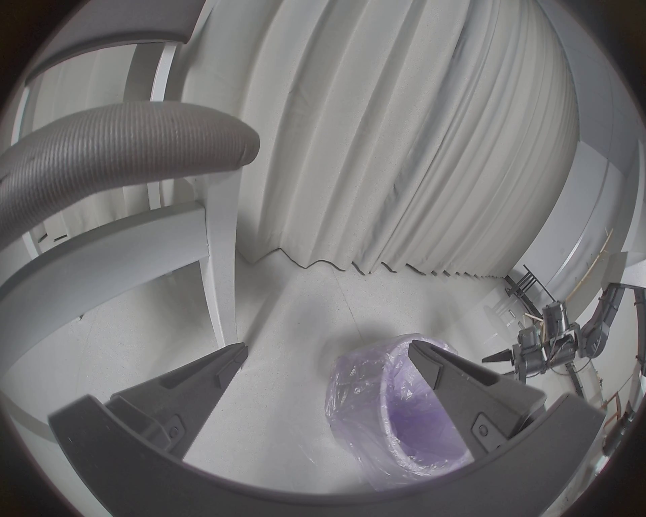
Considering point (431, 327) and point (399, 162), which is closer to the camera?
point (399, 162)

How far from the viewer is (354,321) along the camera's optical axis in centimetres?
56.9

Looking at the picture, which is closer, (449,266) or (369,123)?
(369,123)

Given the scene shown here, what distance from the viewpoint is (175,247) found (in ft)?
0.301

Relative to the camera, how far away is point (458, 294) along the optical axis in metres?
1.001

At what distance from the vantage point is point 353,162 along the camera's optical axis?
47.8 cm

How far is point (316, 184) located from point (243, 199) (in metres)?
0.227

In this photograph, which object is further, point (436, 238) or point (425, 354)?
point (436, 238)

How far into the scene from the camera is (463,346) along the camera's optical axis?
629 millimetres

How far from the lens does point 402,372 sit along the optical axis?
27.1 centimetres

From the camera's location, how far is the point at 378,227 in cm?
65.1

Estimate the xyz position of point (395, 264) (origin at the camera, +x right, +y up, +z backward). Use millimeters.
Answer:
(365, -23, -846)

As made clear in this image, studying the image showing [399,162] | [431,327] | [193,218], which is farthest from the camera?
[431,327]

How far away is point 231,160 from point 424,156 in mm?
606

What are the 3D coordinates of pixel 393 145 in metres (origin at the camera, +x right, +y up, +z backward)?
(0.216, 0.350, -0.453)

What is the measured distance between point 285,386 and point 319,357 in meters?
0.121

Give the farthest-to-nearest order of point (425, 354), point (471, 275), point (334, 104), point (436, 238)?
point (471, 275)
point (436, 238)
point (334, 104)
point (425, 354)

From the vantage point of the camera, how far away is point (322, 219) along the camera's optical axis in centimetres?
54.0

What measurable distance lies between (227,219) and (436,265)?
3.637 ft

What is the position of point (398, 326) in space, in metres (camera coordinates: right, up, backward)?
(0.291, -0.259, -0.612)

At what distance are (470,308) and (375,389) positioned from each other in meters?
1.178

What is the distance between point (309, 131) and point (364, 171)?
0.701ft

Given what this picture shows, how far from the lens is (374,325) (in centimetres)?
58.2
